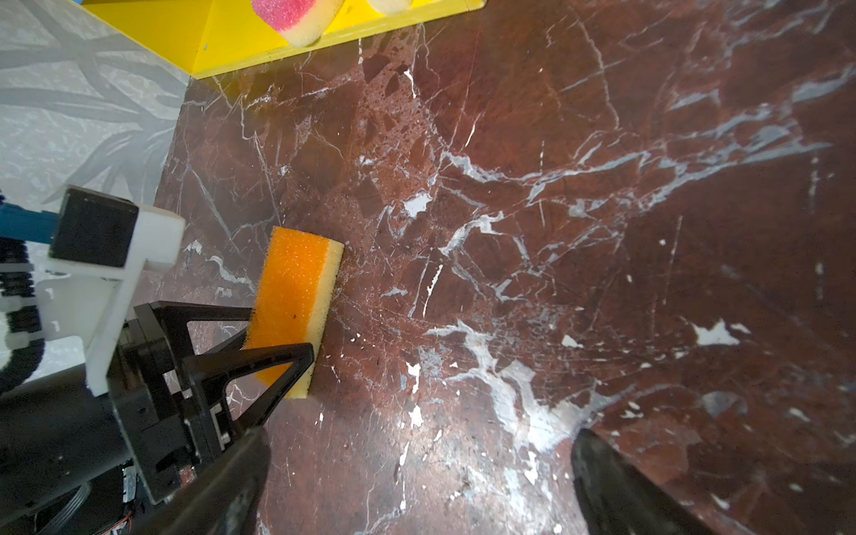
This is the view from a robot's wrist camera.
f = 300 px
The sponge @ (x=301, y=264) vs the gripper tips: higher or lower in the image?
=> higher
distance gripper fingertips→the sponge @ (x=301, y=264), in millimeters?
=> 173
